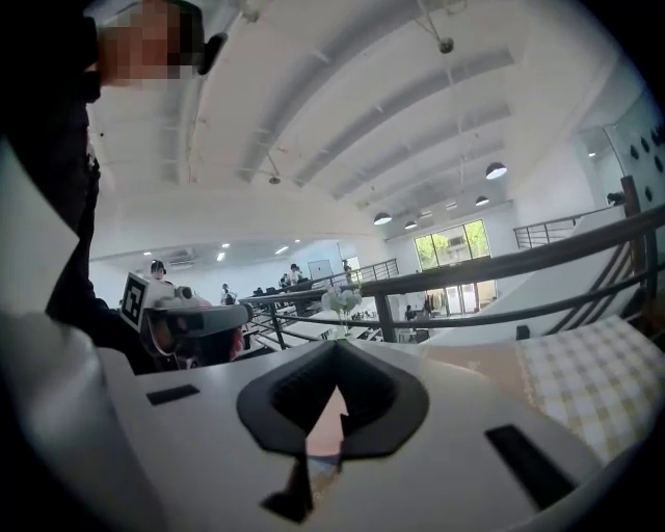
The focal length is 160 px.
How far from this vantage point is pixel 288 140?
8.226 feet

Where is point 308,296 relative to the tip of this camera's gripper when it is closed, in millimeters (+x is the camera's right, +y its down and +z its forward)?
(-199, 193, 1053)

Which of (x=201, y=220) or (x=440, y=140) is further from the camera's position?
(x=440, y=140)

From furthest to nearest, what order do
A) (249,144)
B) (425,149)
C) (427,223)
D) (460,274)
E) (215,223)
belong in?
(427,223) → (425,149) → (215,223) → (249,144) → (460,274)

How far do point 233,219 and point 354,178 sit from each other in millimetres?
3461

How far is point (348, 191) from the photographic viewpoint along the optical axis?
472.9cm

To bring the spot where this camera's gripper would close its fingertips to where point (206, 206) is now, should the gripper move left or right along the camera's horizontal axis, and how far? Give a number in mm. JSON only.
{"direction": "left", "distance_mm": 2596}

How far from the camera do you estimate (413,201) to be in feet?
19.585

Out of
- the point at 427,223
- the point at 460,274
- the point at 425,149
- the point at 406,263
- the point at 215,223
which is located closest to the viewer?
the point at 460,274

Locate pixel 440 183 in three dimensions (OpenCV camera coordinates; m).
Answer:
(3.835, -2.967, 4.767)

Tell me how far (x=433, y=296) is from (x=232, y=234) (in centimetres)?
848.2

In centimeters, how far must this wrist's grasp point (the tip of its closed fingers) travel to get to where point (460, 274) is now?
62.8

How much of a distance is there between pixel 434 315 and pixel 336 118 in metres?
8.713

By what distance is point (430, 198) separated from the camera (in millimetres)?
5812

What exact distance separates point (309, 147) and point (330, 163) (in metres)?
0.730

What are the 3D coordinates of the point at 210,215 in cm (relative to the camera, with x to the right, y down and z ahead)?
(-250.8, -97.5, 258.9)

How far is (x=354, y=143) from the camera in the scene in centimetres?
280.7

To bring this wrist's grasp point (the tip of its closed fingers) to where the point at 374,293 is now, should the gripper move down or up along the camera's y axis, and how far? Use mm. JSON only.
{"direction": "down", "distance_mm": 96}

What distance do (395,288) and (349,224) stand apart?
501.6cm

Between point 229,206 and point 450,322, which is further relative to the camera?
point 229,206

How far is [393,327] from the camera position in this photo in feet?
2.439

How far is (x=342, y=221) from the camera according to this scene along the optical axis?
206.35 inches

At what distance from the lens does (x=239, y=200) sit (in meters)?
3.030

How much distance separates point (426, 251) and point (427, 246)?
264 millimetres

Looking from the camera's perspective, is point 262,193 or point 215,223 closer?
point 215,223

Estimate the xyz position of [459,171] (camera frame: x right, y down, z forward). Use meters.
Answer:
(4.218, -3.134, 4.044)

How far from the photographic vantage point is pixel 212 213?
2621 mm
